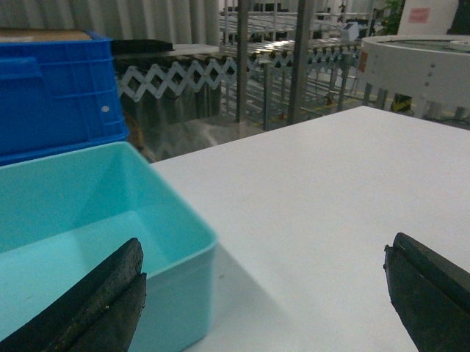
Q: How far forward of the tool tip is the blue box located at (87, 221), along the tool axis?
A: about 24.7 cm
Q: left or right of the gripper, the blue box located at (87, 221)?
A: left
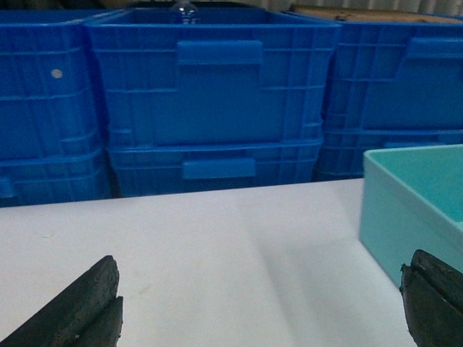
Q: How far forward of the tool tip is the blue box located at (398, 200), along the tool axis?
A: about 17.8 cm
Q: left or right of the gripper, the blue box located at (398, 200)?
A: right
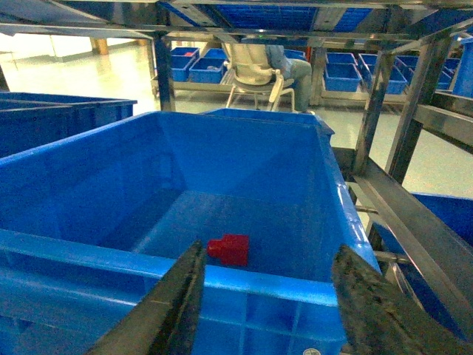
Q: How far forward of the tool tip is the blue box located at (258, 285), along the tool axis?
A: about 2.6 cm
